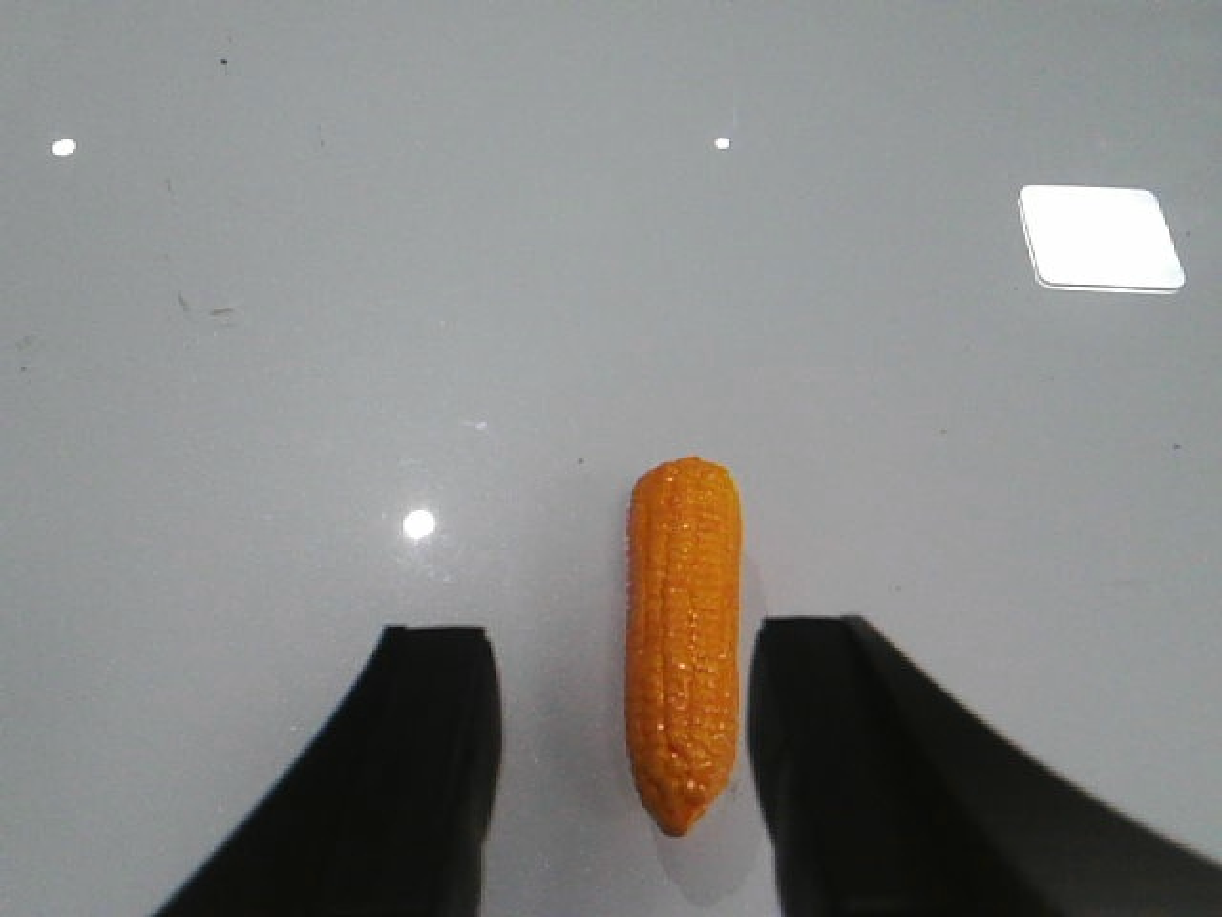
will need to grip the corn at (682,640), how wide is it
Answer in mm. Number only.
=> 39
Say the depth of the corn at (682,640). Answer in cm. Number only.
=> 31.9
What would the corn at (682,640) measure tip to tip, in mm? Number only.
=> 135
